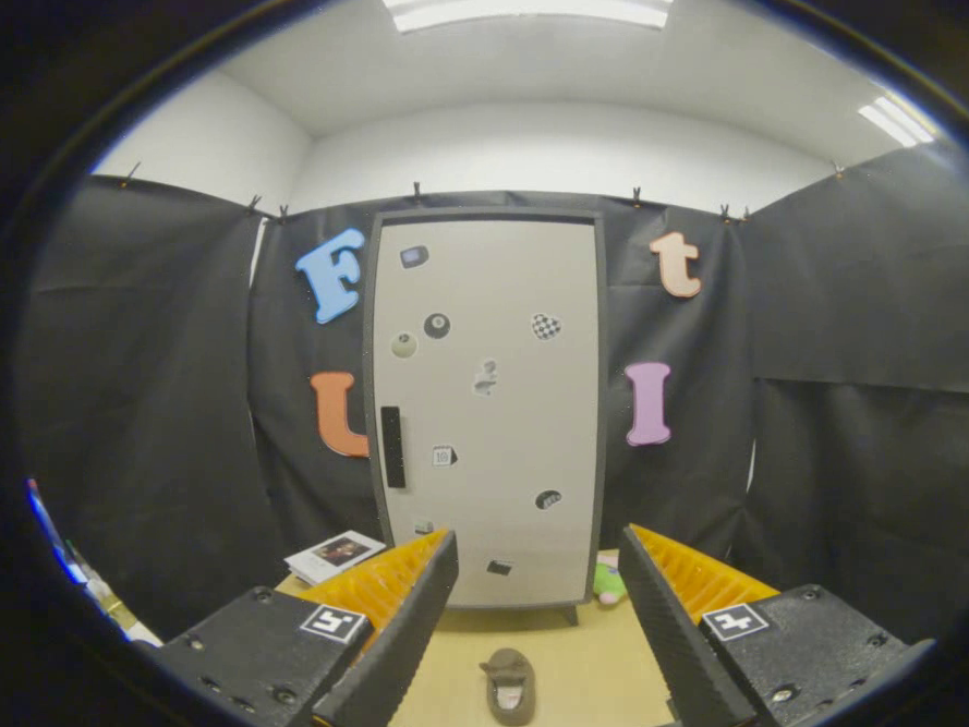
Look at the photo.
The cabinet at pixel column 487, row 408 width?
Approximately 38.7 centimetres
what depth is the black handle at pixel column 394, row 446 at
Approximately 54.7 centimetres
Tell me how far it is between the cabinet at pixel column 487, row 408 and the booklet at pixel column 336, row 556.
Approximately 66.5 centimetres
